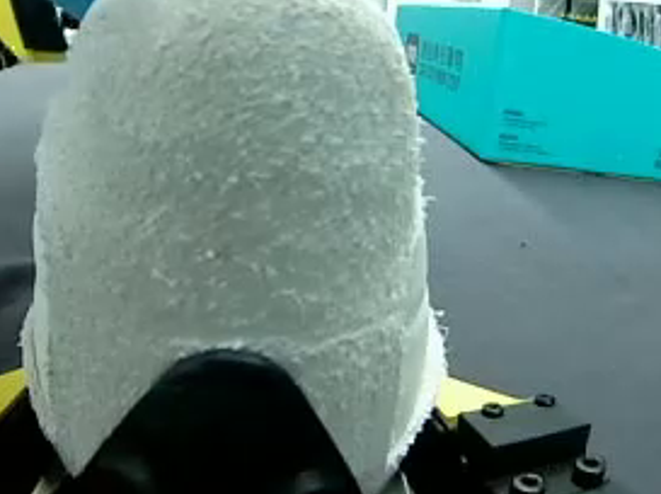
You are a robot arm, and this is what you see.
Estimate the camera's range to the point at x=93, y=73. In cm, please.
The depth is 5.9 centimeters.

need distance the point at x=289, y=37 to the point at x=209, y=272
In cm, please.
Roughly 3.2 centimeters in a straight line.

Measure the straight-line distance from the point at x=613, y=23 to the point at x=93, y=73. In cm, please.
Looks like 421.3 centimeters.

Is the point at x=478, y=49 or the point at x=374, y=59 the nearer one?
The point at x=374, y=59 is closest.

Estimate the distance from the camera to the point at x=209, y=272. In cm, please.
Maybe 6.3 centimeters.

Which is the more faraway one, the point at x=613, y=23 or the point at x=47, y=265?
It would be the point at x=613, y=23.

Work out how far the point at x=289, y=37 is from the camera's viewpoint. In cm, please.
It's about 6.0 centimeters away.

